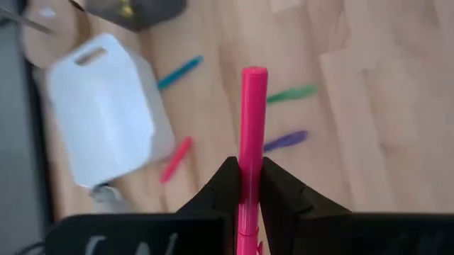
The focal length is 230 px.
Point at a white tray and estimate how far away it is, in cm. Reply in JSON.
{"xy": [100, 114], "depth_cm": 41.3}
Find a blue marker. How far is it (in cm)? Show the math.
Pixel: (181, 71)
Endpoints: (158, 87), (203, 56)
Size in pixels = sqrt((203 - 158)^2 + (87 - 56)^2) = 55 px
Actual size ≈ 9.1 cm
Distance from the camera = focal length * actual size / size in pixels = 230 * 9.1 / 55 = 38.1 cm
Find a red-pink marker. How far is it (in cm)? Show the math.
Pixel: (176, 159)
Endpoints: (161, 182), (191, 137)
Size in pixels = sqrt((191 - 161)^2 + (182 - 137)^2) = 54 px
Actual size ≈ 9.1 cm
Distance from the camera = focal length * actual size / size in pixels = 230 * 9.1 / 54 = 38.8 cm
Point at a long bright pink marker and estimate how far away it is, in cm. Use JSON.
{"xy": [250, 134], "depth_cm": 8.8}
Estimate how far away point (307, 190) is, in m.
0.072
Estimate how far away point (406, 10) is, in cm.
28.8
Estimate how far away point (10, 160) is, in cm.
47.2
